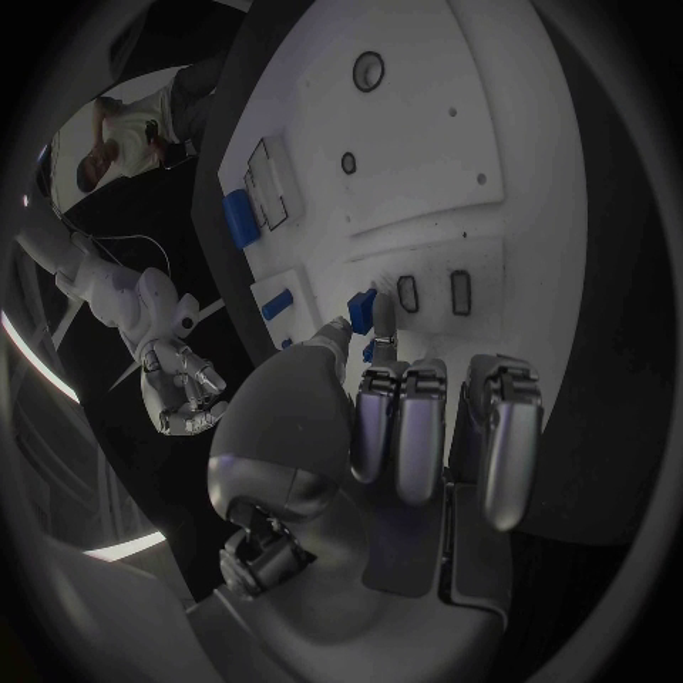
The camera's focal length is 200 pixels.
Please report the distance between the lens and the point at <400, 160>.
0.090m
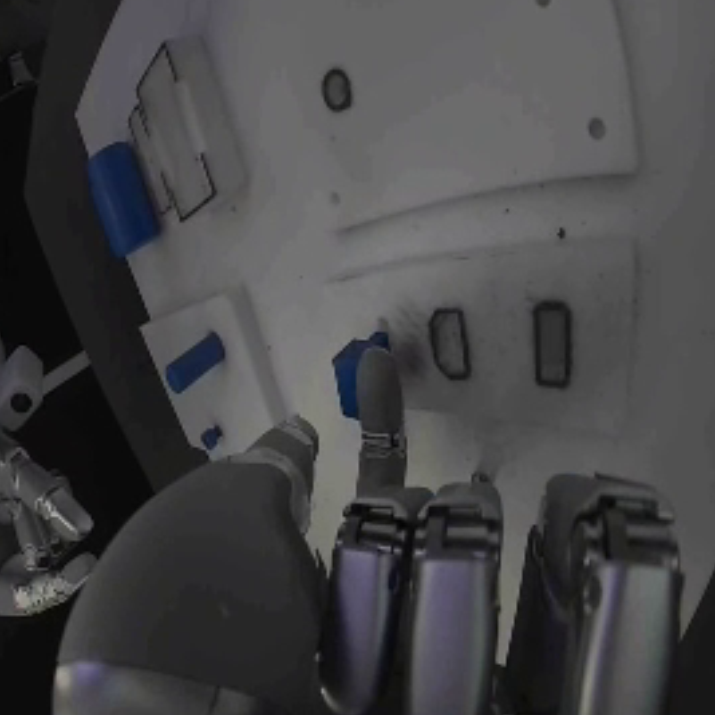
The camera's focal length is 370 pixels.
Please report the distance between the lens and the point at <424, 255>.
0.137m
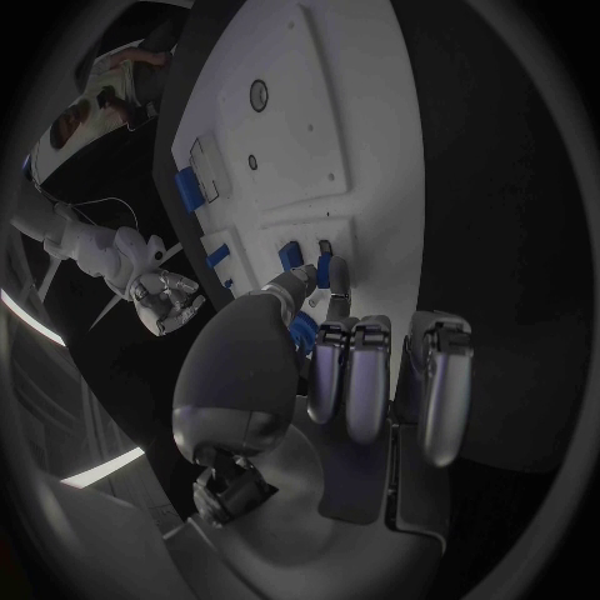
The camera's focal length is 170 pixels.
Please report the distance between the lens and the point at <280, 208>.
0.160m
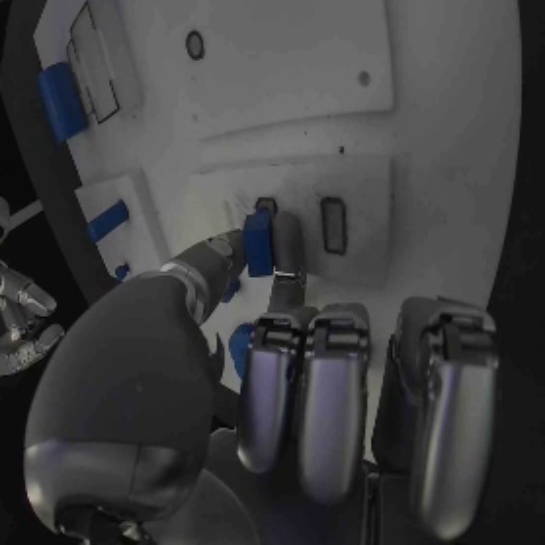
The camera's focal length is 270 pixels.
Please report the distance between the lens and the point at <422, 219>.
0.108m
